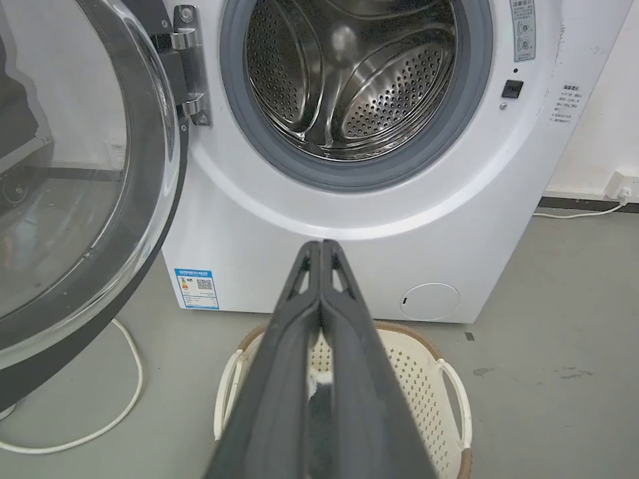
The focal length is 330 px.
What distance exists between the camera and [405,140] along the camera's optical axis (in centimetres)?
47.9

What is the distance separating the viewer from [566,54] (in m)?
0.35

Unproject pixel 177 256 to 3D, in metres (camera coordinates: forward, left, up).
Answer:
(0.575, 0.249, -0.030)

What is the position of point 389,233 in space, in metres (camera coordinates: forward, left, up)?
(0.528, -0.114, 0.009)

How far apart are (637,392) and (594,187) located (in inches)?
29.09

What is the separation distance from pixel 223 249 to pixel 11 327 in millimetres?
330

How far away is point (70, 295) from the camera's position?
0.940 feet

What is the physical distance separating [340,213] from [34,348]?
0.40 meters

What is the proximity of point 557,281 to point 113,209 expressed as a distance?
0.97m

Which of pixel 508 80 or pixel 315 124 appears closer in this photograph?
pixel 508 80

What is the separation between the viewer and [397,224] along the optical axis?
1.731ft

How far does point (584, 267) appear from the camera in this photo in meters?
0.86

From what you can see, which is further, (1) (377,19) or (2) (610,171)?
(2) (610,171)

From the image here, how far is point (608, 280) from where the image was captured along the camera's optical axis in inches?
32.42

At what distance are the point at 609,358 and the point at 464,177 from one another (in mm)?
544

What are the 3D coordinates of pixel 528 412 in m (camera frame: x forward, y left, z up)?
(0.555, -0.367, -0.307)

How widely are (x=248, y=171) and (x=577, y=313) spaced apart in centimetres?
80.7

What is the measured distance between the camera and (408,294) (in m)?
0.61

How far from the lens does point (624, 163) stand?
0.99m

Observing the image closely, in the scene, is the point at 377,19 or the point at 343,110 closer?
the point at 377,19

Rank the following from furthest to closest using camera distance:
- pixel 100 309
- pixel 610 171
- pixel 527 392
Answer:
pixel 610 171 → pixel 527 392 → pixel 100 309

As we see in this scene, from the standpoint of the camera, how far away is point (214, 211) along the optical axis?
1.685 feet

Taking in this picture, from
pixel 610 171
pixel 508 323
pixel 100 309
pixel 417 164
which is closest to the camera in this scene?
pixel 100 309
